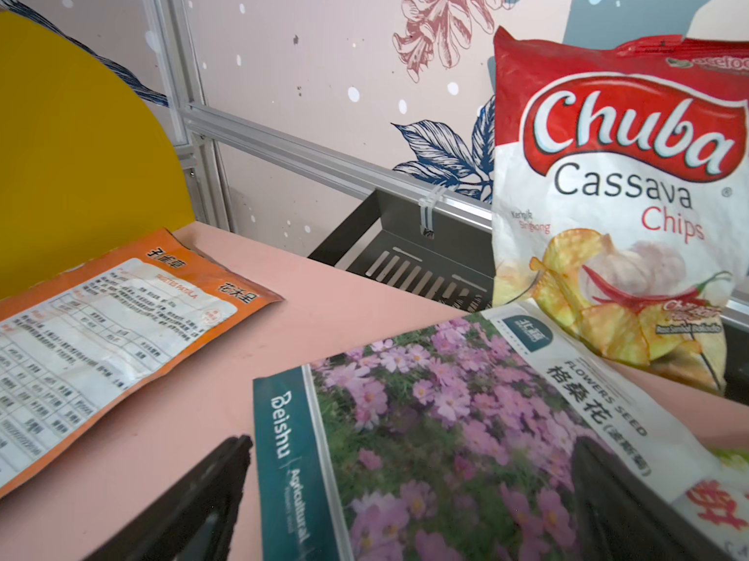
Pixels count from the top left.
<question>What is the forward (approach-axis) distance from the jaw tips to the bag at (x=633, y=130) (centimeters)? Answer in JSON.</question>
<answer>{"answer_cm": 15.0}</answer>
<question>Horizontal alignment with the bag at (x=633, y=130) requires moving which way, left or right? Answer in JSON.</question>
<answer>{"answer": "right"}</answer>
